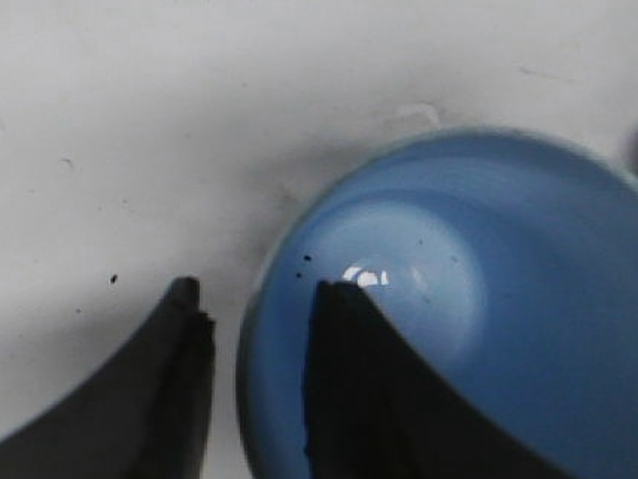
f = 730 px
camera to point x=446, y=469 distance pls
A rough figure will do. Answer in a sentence. Measured from the camera, point x=446, y=469 is 76 millimetres away.
camera to point x=605, y=123 distance pls
A rough figure will do. Answer in a sentence. Measured from the camera, point x=605, y=123 is 198 millimetres away.
camera to point x=292, y=164 distance pls
A rough figure will do. Answer in a sentence. Measured from the camera, point x=292, y=164 is 191 millimetres away.
camera to point x=392, y=478 distance pls
A rough figure will do. Answer in a sentence. Measured from the camera, point x=392, y=478 is 84 millimetres away.
camera to point x=354, y=293 distance pls
A rough figure will do. Answer in a sentence. Measured from the camera, point x=354, y=293 is 126 millimetres away.
camera to point x=218, y=433 distance pls
A rough figure will do. Answer in a sentence. Measured from the camera, point x=218, y=433 is 192 millimetres away.
Calculate the distance from point x=392, y=478 to point x=605, y=123. A rough figure will do. Answer in a sentence. The distance separating point x=392, y=478 and point x=605, y=123 is roughly 145 millimetres.
